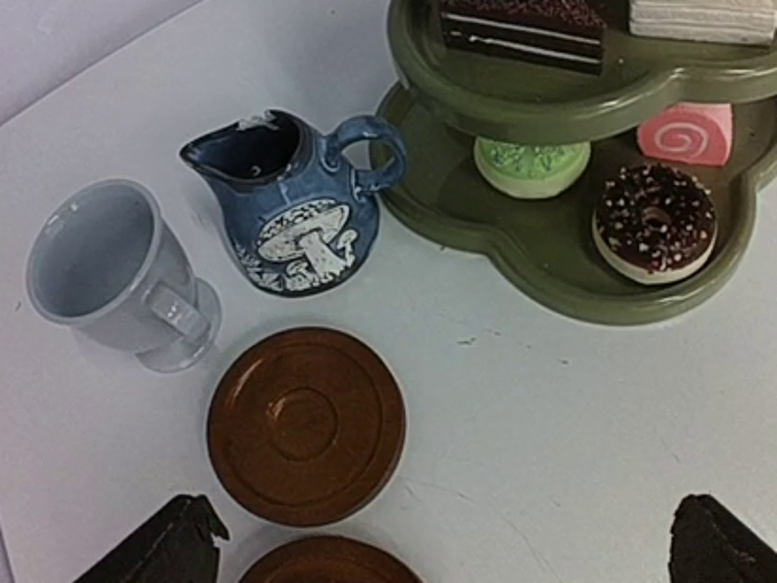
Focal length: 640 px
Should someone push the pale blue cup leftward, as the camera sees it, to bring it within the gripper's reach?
no
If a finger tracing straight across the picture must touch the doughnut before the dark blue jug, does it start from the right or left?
right
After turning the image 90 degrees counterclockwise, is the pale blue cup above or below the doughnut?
below
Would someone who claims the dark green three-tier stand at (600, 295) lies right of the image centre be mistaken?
no
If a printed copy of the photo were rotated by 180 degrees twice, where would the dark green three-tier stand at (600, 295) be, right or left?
right
